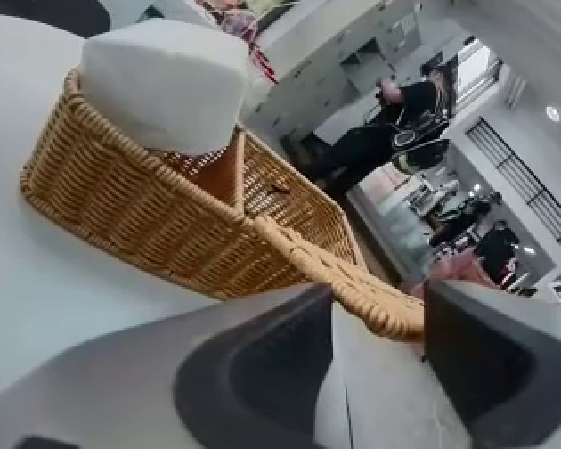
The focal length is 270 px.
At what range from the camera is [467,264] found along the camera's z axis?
7.506ft

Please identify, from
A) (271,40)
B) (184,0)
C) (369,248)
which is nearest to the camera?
(184,0)

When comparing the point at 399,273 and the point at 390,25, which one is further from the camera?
the point at 399,273

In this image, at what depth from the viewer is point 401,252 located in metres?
2.770

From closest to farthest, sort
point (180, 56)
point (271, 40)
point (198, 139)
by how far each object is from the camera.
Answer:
point (180, 56) < point (198, 139) < point (271, 40)

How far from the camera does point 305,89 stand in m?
2.181

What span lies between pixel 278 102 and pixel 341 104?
2.486 feet

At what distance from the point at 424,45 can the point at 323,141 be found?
2.029 metres

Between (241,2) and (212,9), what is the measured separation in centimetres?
24.6

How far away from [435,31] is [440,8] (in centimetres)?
37.3

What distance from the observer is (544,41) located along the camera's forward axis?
1391mm

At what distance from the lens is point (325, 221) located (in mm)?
379

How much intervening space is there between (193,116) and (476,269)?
2.907m

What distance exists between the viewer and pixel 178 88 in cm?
14.1

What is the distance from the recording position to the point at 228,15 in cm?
183.2

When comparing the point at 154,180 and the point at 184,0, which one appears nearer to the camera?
the point at 154,180

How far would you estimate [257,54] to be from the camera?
1942mm

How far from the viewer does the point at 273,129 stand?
2.478 metres

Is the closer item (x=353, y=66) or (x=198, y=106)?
(x=198, y=106)

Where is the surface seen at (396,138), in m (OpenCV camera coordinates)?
(0.742, -0.555, 1.581)

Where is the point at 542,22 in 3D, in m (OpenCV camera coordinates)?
(2.395, -1.862, 1.231)

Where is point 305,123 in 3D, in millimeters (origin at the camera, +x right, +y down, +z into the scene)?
(216, -1004, 2609)

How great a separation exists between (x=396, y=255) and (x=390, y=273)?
0.259 meters
